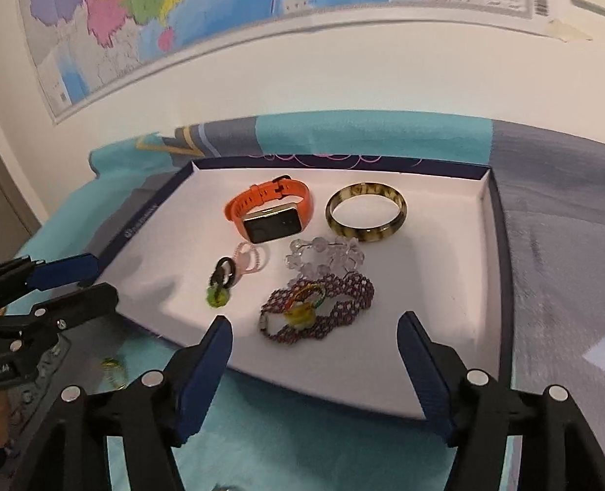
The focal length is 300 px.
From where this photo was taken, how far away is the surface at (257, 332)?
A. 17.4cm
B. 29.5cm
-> A. 17.4cm
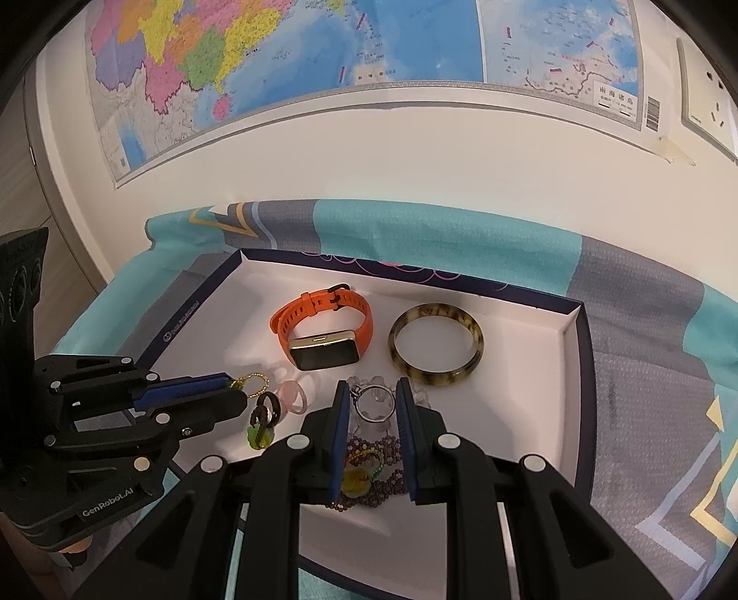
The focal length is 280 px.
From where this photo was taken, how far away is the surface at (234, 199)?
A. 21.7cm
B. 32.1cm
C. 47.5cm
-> B. 32.1cm
